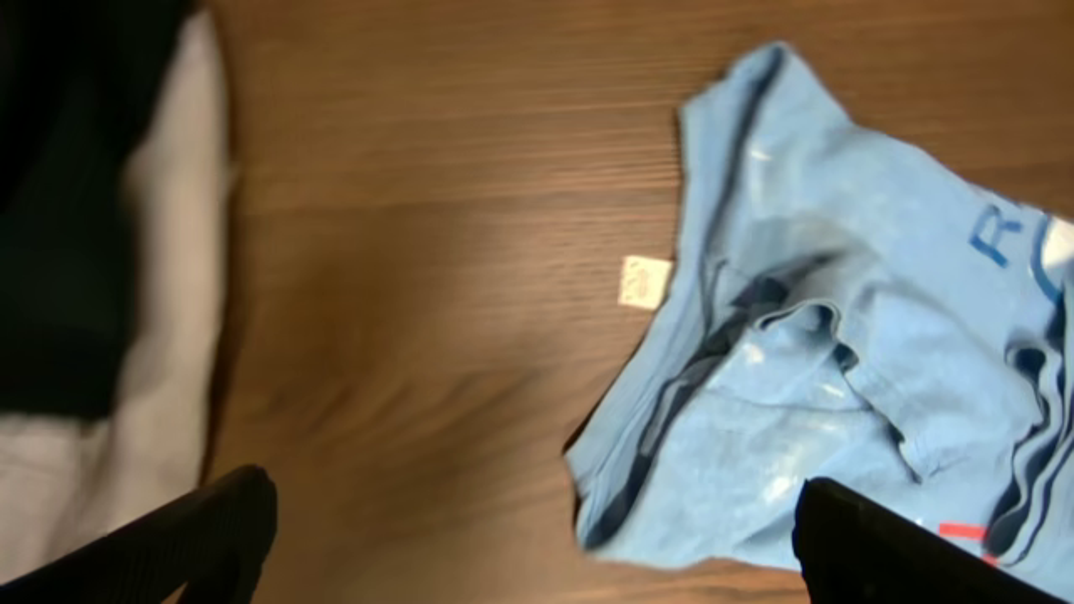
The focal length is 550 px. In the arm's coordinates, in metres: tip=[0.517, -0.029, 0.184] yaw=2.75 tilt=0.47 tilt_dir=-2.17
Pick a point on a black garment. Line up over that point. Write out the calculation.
Black garment: pixel (88, 49)
Spot straight below the gripper: (498, 370)
Gap right in the image ≈ -0.144 m
Gap up in the image ≈ 0.119 m
Image right, in the arm's axes = (cos(yaw), sin(yaw)) = (cos(2.75), sin(2.75)) = (-0.924, 0.382)
Image up, in the arm's axes = (-sin(yaw), cos(yaw)) = (-0.382, -0.924)
Move = gap right × image right + gap up × image up = -0.144 × (-0.924, 0.382) + 0.119 × (-0.382, -0.924) = (0.088, -0.165) m
New position = tip + move = (0.517, -0.029) + (0.088, -0.165) = (0.605, -0.194) m
Length of the move = √(0.088² + (-0.165)²) = 0.187 m
Already lined up (within 0.02 m)? 0.187 ≥ 0.02, so no
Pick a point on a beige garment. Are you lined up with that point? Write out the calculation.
Beige garment: pixel (88, 475)
Spot straight below the gripper: (498, 370)
Gap right in the image ≈ -0.146 m
Gap up in the image ≈ -0.029 m
Image right, in the arm's axes = (cos(yaw), sin(yaw)) = (cos(2.75), sin(2.75)) = (-0.924, 0.382)
Image up, in the arm's axes = (-sin(yaw), cos(yaw)) = (-0.382, -0.924)
Move = gap right × image right + gap up × image up = -0.146 × (-0.924, 0.382) + (-0.029) × (-0.382, -0.924) = (0.146, -0.029) m
New position = tip + move = (0.517, -0.029) + (0.146, -0.029) = (0.663, -0.058) m
Length of the move = √(0.146² + (-0.029)²) = 0.149 m
Lined up (within 0.02 m)? 0.149 ≥ 0.02, so no
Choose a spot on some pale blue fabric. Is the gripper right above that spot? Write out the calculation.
Pale blue fabric: pixel (851, 359)
Spot straight below the gripper: (498, 370)
Gap right in the image ≈ 0.171 m
Gap up in the image ≈ 0.009 m
Image right, in the arm's axes = (cos(yaw), sin(yaw)) = (cos(2.75), sin(2.75)) = (-0.924, 0.382)
Image up, in the arm's axes = (-sin(yaw), cos(yaw)) = (-0.382, -0.924)
Move = gap right × image right + gap up × image up = 0.171 × (-0.924, 0.382) + 0.009 × (-0.382, -0.924) = (-0.161, 0.057) m
New position = tip + move = (0.517, -0.029) + (-0.161, 0.057) = (0.356, 0.028) m
Length of the move = √((-0.161)² + 0.057²) = 0.171 m
Lined up (within 0.02 m)? 0.171 ≥ 0.02, so no
